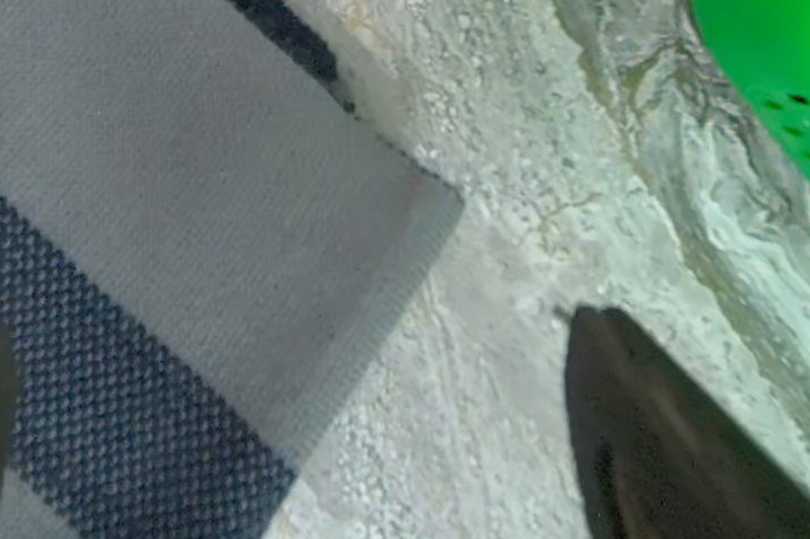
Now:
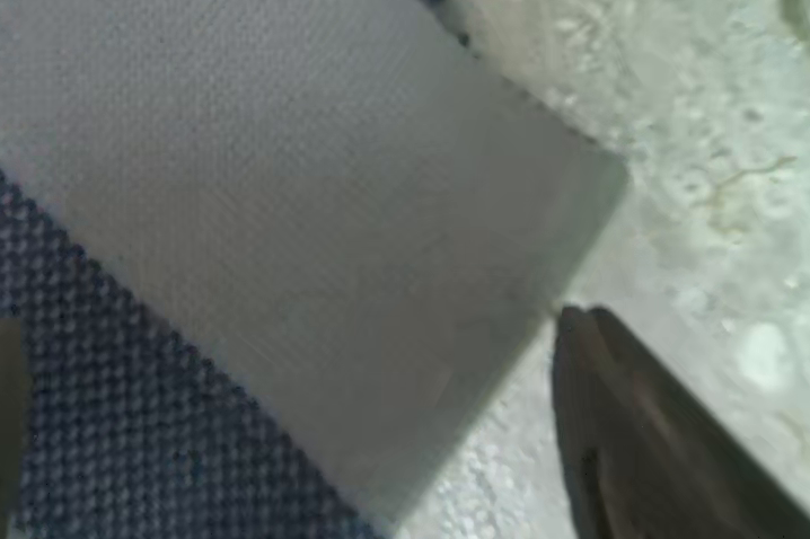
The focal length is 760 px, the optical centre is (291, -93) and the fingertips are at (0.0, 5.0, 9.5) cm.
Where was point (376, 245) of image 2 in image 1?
[286, 257]
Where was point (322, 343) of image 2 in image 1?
[246, 330]
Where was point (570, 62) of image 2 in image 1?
[433, 124]
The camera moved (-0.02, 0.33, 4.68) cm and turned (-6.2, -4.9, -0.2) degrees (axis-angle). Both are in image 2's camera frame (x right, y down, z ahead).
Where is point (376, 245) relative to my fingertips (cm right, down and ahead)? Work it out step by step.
Same point in image 1: (286, 257)
Lens distortion: small, but non-square pixels can throw off triangulation
Depth ~ 10.7 cm
Right of the camera ~ 1.2 cm
Down from the camera ~ 4.5 cm
From the fingertips = (right, down, depth) - fingertips = (1.2, 4.5, 10.7) - (0.0, 5.0, 9.5) = (1.2, -0.5, 1.2) cm
Between the fingers? maybe
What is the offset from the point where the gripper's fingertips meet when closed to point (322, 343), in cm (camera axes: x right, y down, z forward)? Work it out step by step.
Same point in image 1: (246, 330)
Lens distortion: small
Corrected for the turn = (246, 330) rotated by (6.2, 4.9, 0.2) degrees = (310, 227)
Shift in y = 227 - 343 = -116 px
Pixels from centre = 227 - (-93) = 320 px
Depth = (focal length * move down - pixels from centre * move ahead) / shift = (760 * 0.33 - 320 * 4.68) / (-116) = (250.8 - 1497.6) / (-116) = -1246.8 / (-116) = 10.7 cm
Right of the camera ~ 0.4 cm
Down from the camera ~ 5.7 cm
From the fingertips = (right, down, depth) - fingertips = (0.4, 5.7, 10.7) - (0.0, 5.0, 9.5) = (0.4, 0.7, 1.2) cm
Between the fingers? maybe
